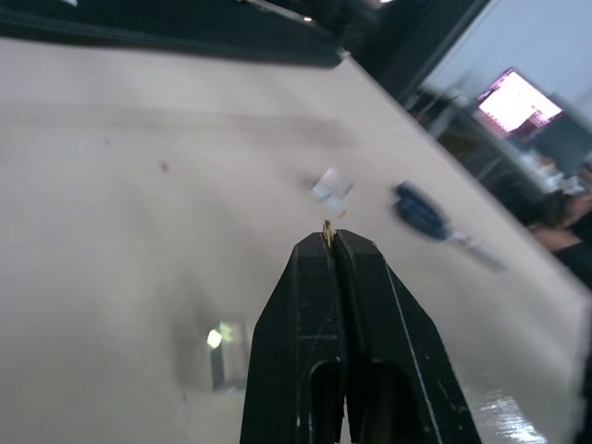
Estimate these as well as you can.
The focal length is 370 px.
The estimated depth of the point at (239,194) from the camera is 26.0 centimetres.
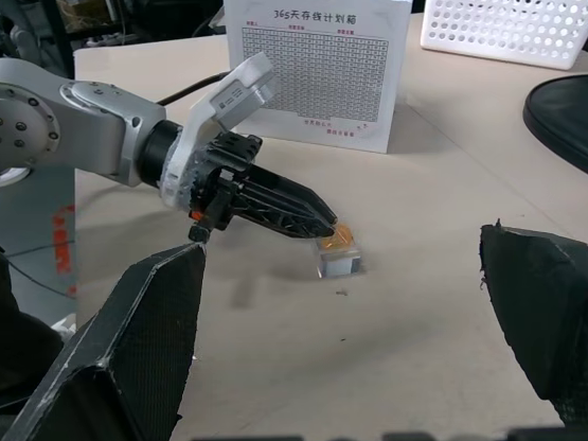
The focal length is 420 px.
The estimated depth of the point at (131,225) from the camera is 34.1 centimetres.
